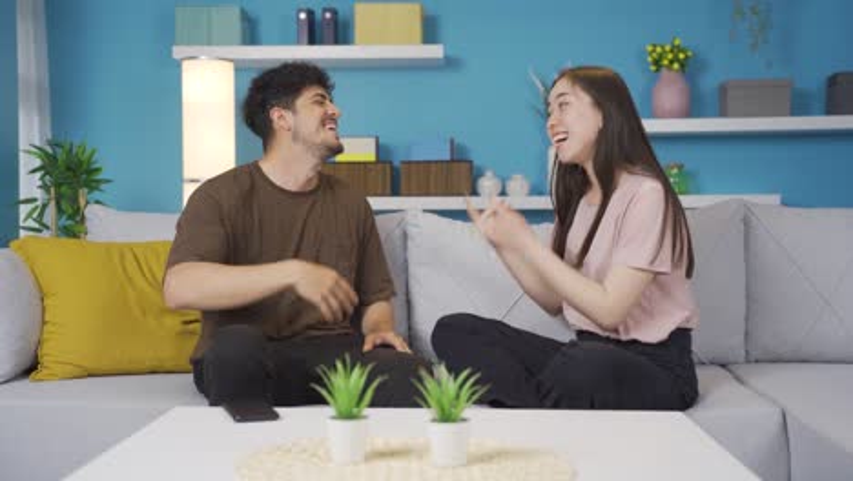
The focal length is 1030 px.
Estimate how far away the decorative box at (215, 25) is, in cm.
451.2
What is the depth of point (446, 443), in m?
1.24
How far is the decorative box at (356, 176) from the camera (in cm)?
443.8
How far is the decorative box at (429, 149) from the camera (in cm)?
448.8
